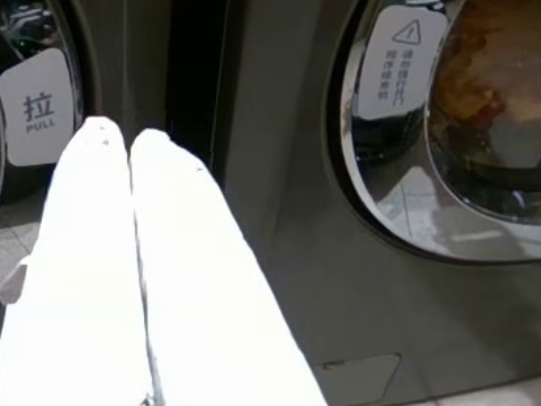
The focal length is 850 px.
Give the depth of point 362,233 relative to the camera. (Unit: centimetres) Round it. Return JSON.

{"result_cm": 84}

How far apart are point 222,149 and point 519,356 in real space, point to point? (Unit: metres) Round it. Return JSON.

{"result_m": 0.56}

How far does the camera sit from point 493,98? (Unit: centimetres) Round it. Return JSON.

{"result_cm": 76}

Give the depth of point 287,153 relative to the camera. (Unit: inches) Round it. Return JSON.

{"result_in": 29}

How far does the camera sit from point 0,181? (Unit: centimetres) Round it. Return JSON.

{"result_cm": 63}

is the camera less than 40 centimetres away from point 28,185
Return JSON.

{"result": false}

